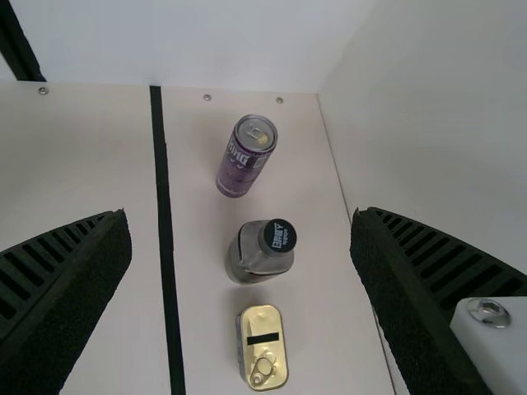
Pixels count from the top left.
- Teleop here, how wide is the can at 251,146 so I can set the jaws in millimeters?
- 54 mm
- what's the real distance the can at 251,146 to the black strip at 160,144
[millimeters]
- 201 mm
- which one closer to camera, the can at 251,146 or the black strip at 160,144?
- The can
